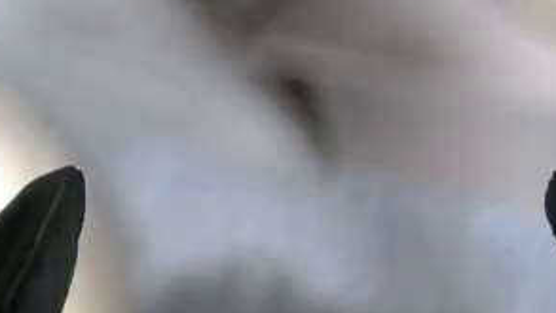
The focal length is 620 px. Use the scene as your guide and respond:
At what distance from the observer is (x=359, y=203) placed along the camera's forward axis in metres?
0.75

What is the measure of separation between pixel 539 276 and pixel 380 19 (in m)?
0.47

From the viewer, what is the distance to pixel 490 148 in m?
0.57

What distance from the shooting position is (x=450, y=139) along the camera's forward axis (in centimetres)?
58.3

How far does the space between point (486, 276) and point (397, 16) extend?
1.508 feet

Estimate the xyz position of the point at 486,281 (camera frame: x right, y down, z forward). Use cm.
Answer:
(23.3, 14.0, 68.8)

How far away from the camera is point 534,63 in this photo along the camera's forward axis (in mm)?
295

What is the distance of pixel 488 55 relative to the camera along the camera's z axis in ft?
0.98

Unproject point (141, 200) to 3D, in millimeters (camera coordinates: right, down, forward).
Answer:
(-181, 59, 822)

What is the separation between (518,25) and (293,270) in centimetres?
49.9

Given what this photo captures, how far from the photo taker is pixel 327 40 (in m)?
0.32

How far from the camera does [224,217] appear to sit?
2.581 feet

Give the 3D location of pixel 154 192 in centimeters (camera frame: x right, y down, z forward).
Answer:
(-16.3, 4.8, 81.9)

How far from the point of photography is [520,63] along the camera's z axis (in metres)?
0.30

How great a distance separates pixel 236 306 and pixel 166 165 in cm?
20.8

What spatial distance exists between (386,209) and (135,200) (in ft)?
1.08

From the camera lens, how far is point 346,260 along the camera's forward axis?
73.4cm
